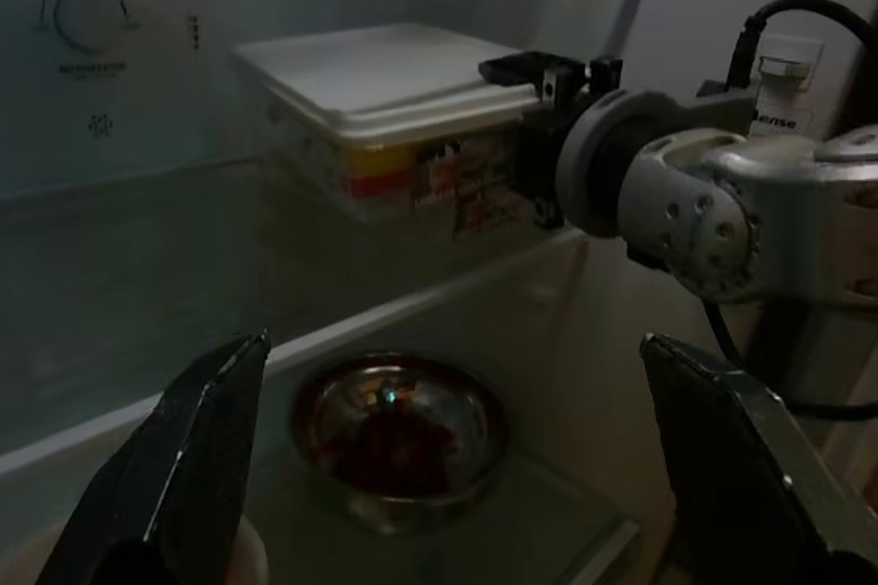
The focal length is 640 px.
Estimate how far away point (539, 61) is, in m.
0.34
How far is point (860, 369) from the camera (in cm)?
37.6
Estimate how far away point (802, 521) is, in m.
0.07
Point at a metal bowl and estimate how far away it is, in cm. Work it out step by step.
Pixel: (399, 434)
Edges: (363, 355), (447, 522)
Apparent size = sqrt((447 - 363)^2 + (522 - 355)^2) = 187 px
Physical size: about 15.4 cm
Depth = focal length * physical size / apparent size = 640 * 15.4 / 187 = 52.7 cm
